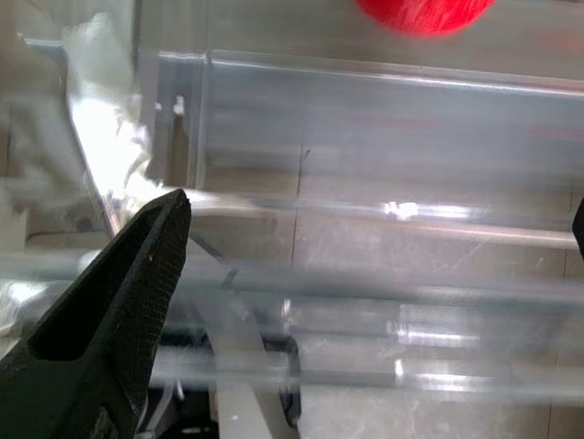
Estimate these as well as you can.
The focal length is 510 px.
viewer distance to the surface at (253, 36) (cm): 32.4
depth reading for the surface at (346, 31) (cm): 31.4
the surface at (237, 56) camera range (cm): 32.5
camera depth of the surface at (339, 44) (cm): 31.4
